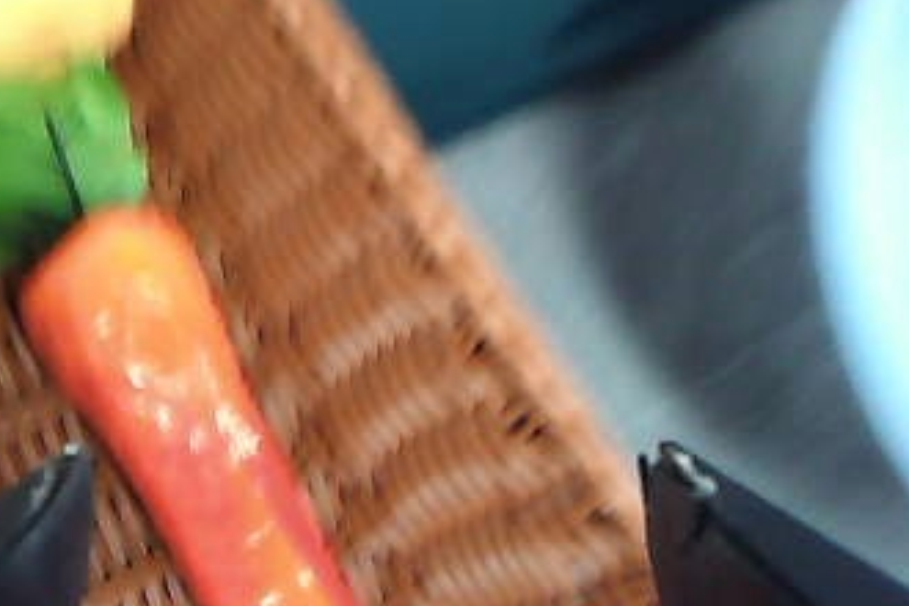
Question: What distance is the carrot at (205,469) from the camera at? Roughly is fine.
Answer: 258 millimetres.

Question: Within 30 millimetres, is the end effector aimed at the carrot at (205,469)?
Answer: No.

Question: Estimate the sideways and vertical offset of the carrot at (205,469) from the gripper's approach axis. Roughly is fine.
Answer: Left by 35 millimetres / down by 64 millimetres.

